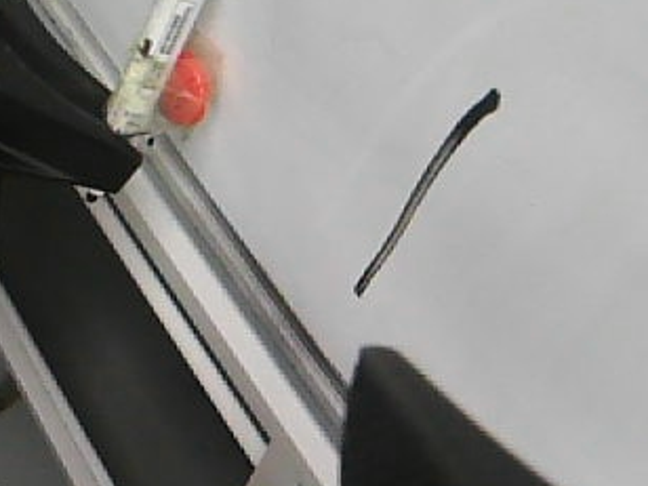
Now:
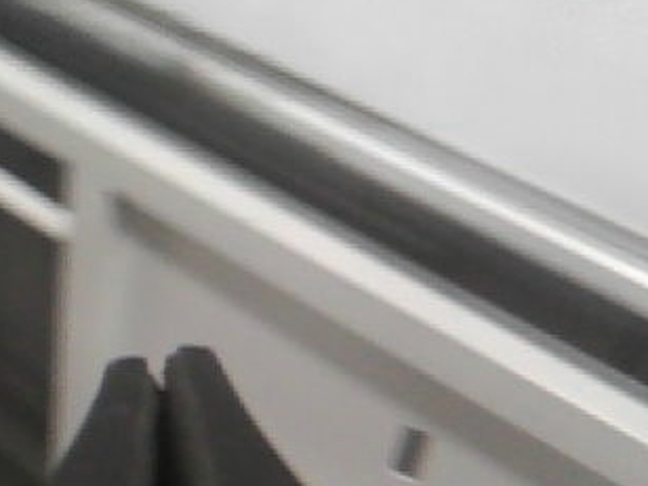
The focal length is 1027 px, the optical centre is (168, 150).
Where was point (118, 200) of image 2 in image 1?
[306, 484]
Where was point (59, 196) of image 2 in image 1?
[258, 429]
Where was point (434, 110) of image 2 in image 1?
out of view
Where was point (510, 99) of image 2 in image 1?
out of view
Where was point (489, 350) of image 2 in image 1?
out of view
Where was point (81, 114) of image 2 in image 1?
[293, 418]
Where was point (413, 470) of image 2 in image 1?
out of view
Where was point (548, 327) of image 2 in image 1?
out of view
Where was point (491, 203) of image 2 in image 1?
out of view
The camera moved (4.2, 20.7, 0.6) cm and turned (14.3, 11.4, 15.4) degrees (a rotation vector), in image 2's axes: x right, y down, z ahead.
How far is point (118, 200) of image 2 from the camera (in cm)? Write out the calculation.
In image 1: (306, 484)
Lens distortion: small
With the camera's turn undone = (306, 484) rotated by (-14.3, -11.4, -15.4) degrees = (235, 760)
Disparity in y = 760 - 200 = 560 px
Pixels from centre = 760 - 150 = 610 px
Depth = (focal length * move down - pixels from centre * move ahead) / disparity = (1027 * 20.7 - 610 * 0.6) / 560 = (21258.9 - 366) / 560 = 20892.9 / 560 = 37.3 cm
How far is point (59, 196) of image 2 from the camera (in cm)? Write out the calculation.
In image 1: (258, 429)
Lens distortion: small
With the camera's turn undone = (258, 429) rotated by (-14.3, -11.4, -15.4) degrees = (168, 716)
Disparity in y = 716 - 196 = 520 px
Pixels from centre = 716 - 150 = 566 px
Depth = (focal length * move down - pixels from centre * move ahead) / disparity = (1027 * 20.7 - 566 * 0.6) / 520 = (21258.9 - 339.6) / 520 = 20919.3 / 520 = 40.2 cm
